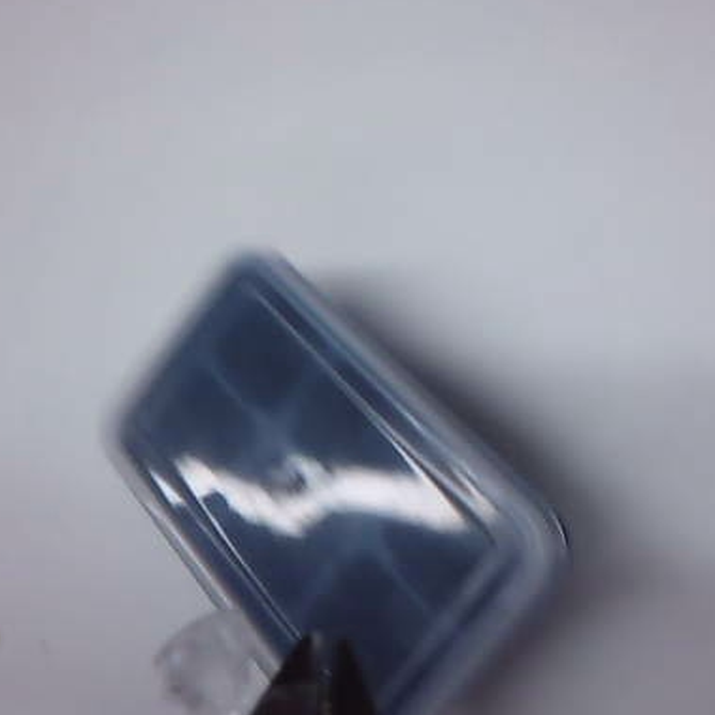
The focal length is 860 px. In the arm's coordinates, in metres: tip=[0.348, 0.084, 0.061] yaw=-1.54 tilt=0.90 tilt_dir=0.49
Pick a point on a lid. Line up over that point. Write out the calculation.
Lid: pixel (327, 495)
Spot straight below the gripper: (612, 594)
Gap right in the image ~ -0.053 m
Gap up in the image ~ 0.020 m
Image right, in the arm's axes = (cos(yaw), sin(yaw)) = (cos(-1.54), sin(-1.54)) = (0.031, -1.000)
Image up, in the arm's axes = (-sin(yaw), cos(yaw)) = (1.000, 0.031)
Move = gap right * image right + gap up * image up = -0.053 * (0.031, -1.000) + 0.020 * (1.000, 0.031) = (0.018, 0.054) m
New position = tip + move = (0.348, 0.084) + (0.018, 0.054) = (0.366, 0.138) m
Length of the move = sqrt(0.018**2 + 0.054**2) = 0.057 m
Lined up before moving (within 0.02 m)? 0.057 >= 0.02, so no
